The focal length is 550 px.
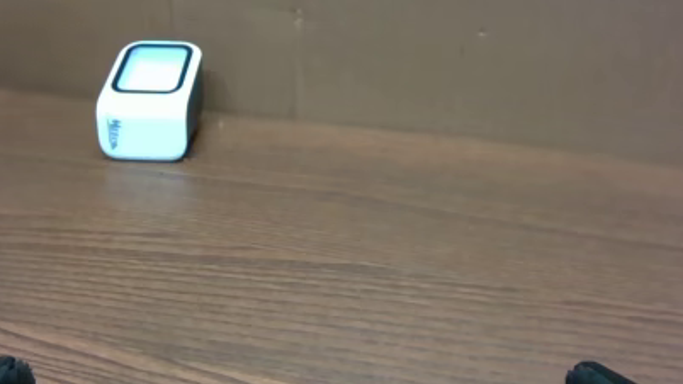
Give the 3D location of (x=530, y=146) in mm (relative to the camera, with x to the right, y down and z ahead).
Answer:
(203, -49, 610)

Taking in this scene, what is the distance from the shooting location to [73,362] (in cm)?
31.6

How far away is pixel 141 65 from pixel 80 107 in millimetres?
160

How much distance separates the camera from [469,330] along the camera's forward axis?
14.16 inches

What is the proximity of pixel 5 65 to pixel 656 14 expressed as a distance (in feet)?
2.483

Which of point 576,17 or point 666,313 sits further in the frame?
point 576,17

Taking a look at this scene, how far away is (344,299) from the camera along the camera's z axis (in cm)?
37.8

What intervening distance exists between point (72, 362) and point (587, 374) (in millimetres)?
309

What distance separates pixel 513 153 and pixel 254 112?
29.7cm

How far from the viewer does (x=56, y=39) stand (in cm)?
66.3

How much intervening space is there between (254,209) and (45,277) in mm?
171

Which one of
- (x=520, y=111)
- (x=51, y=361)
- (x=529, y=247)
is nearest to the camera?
(x=51, y=361)

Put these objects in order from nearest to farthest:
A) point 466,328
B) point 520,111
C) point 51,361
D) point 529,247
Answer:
point 51,361, point 466,328, point 529,247, point 520,111

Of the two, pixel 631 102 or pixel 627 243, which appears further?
pixel 631 102

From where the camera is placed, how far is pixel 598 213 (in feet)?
1.626

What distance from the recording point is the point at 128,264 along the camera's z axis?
397mm

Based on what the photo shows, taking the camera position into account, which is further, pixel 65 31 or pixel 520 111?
pixel 65 31

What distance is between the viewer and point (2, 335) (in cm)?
32.9

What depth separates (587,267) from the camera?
425 millimetres

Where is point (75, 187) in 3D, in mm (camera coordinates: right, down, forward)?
(-244, -4, 488)

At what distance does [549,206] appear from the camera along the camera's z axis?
19.69 inches

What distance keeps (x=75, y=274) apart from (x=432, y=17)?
1.347 feet

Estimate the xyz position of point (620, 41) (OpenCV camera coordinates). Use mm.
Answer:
(265, -144, 543)
